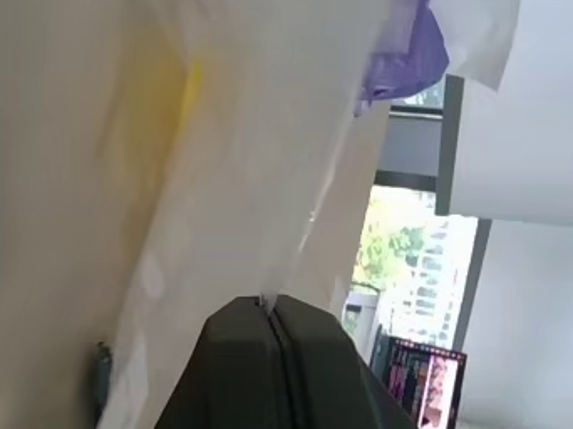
Depth check: which is nearer the camera, the point at (386, 74) or the point at (513, 139)? the point at (386, 74)
Depth check: which is nearer the camera, the point at (562, 24) or the point at (183, 4)? the point at (183, 4)
Depth check: which is nearer the camera, the point at (362, 372) or the point at (557, 146)? the point at (362, 372)
What distance is there between the point at (513, 139) and the point at (557, 146)? 7.0 centimetres
How far back from the lens is the point at (565, 15)? 94.5 centimetres
Can you estimate how far the point at (562, 24) is from the point at (362, 372)? 99.1 centimetres
